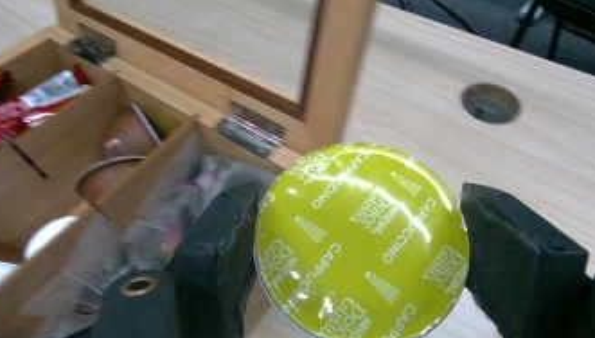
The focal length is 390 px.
the capsule at pixel [362, 245] depth (from camera): 0.078 metres.
pixel [51, 292] depth (from camera): 0.185 metres.
pixel [51, 13] depth (from camera): 0.436 metres.
